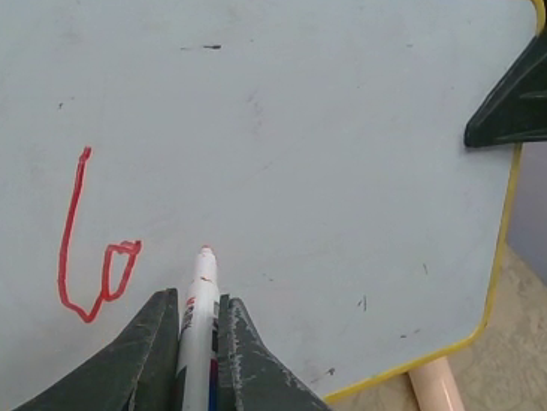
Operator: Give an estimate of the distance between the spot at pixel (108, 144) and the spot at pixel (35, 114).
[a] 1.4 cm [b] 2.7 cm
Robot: [b] 2.7 cm
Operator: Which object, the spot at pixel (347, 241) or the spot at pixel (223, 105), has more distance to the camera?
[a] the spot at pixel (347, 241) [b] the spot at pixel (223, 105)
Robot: [a] the spot at pixel (347, 241)
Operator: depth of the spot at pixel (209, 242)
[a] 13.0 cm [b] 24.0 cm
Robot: [b] 24.0 cm
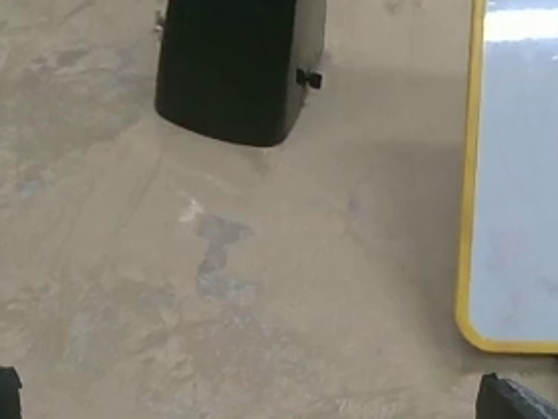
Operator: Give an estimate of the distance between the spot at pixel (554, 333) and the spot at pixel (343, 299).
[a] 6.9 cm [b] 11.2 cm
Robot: [b] 11.2 cm
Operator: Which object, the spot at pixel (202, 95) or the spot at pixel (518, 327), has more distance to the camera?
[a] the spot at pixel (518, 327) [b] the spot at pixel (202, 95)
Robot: [b] the spot at pixel (202, 95)
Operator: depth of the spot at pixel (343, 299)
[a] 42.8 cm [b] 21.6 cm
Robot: [a] 42.8 cm
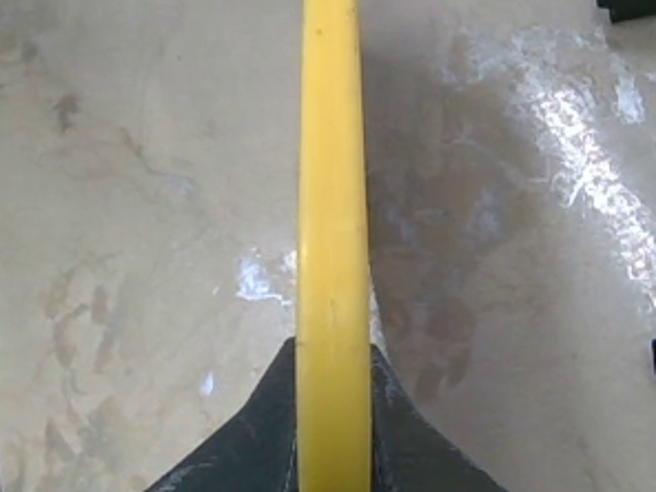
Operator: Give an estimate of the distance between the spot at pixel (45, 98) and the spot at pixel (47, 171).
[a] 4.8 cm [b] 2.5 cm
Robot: [a] 4.8 cm
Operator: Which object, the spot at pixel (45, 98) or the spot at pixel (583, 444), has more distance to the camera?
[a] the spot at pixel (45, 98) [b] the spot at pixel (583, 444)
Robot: [a] the spot at pixel (45, 98)
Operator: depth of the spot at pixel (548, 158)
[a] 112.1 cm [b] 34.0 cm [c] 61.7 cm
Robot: [b] 34.0 cm
